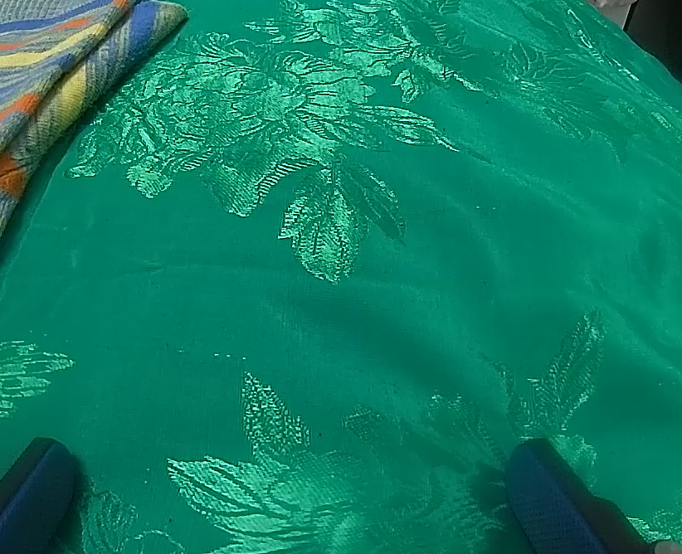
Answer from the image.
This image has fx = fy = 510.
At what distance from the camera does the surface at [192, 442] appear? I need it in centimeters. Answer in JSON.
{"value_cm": 9.7}

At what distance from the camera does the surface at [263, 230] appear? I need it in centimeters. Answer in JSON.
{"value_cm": 13.5}

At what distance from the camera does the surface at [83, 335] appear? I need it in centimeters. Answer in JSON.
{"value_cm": 11.1}

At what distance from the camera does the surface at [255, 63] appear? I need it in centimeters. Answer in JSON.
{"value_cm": 19.4}

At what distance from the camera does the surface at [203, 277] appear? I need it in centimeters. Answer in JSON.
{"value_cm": 12.4}

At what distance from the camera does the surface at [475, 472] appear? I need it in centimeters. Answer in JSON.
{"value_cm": 9.9}

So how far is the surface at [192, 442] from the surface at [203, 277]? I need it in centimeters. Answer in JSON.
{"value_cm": 4.3}

